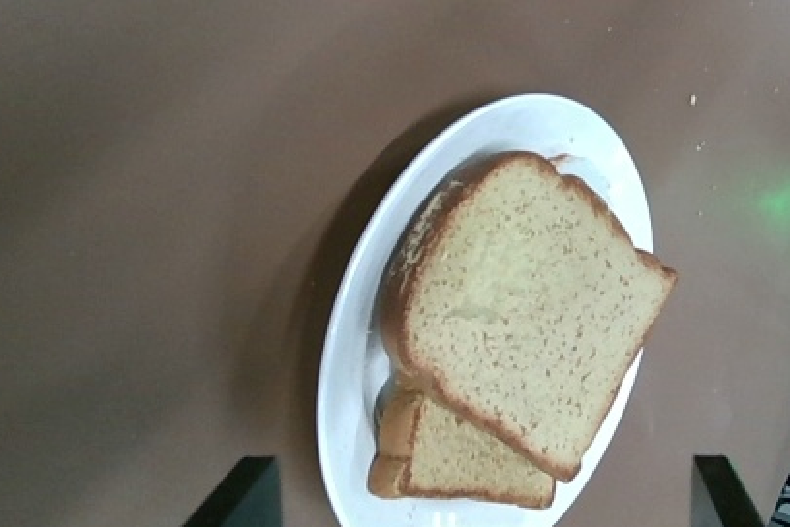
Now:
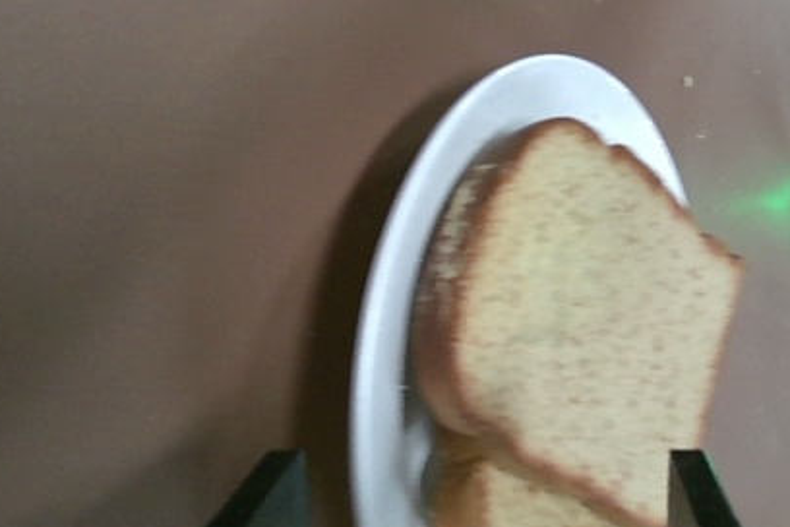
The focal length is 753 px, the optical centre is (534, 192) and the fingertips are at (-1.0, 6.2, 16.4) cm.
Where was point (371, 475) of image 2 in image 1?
[332, 390]
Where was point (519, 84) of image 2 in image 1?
[500, 117]
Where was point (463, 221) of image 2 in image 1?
[429, 223]
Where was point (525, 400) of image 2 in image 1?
[456, 358]
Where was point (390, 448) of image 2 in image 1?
[351, 374]
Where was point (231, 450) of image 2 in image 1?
[240, 356]
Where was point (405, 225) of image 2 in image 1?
[385, 221]
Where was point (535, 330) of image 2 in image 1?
[473, 309]
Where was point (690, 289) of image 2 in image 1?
[617, 292]
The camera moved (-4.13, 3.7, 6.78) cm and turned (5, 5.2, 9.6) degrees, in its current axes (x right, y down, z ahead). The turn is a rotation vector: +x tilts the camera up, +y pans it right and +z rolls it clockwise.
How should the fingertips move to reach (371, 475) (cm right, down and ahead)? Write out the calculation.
In image 1: (332, 390)
Lens distortion: small
Without the rotation = (332, 390) rotated by (-5, -5.2, -9.6) degrees = (294, 508)
Parallax in x = 294 - 371 = -77 px
Pixels from centre = 294 - 534 = -240 px
Depth = (focal length · move right - pixels from centre · move ahead) / parallax = (753 · (-4.13) - (-240) · 6.78) / (-77) = (-3109.89 - (-1627.2)) / (-77) = -1482.69 / (-77) = 19.3 cm
Right of the camera = (x - centre x) · depth / focal length = (371 - 534) · 19.3 / 753 = -4.2 cm
Down from the camera = (y - centre y) · depth / focal length = (475 - 192) · 19.3 / 753 = 7.3 cm
Offset = (right, down, depth) - fingertips = (-4.2, 7.3, 19.3) - (-1.0, 6.2, 16.4) = (-3.2, 1.1, 2.9) cm
Between the fingers? no
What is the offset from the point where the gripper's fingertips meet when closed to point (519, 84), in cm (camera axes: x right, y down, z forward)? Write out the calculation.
In image 1: (500, 117)
Lens distortion: small
Without the rotation = (500, 117) rotated by (-5, -5.2, -9.6) degrees = (425, 195)
Parallax in y = 195 - 84 = 111 px
Pixels from centre = 195 - 192 = 3 px
Depth = (focal length · move down - pixels from centre · move ahead) / parallax = (753 · 3.7 - 3 · 6.78) / 111 = (2786.1 - 20.34) / 111 = 2765.76 / 111 = 24.9 cm
Right of the camera = (x - centre x) · depth / focal length = (519 - 534) · 24.9 / 753 = -0.5 cm
Down from the camera = (y - centre y) · depth / focal length = (84 - 192) · 24.9 / 753 = -3.6 cm
Offset = (right, down, depth) - fingertips = (-0.5, -3.6, 24.9) - (-1.0, 6.2, 16.4) = (0.5, -9.8, 8.5) cm
Between the fingers? no
